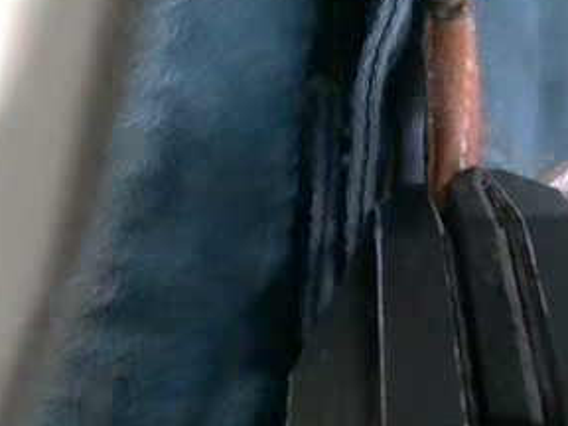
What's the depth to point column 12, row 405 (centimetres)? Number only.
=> 7.8
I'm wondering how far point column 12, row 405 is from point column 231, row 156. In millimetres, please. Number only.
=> 34
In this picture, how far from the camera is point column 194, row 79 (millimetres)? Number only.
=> 87
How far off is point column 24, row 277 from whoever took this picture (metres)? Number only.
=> 0.080
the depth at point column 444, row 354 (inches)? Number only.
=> 2.5
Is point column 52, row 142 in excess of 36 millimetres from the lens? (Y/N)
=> Y
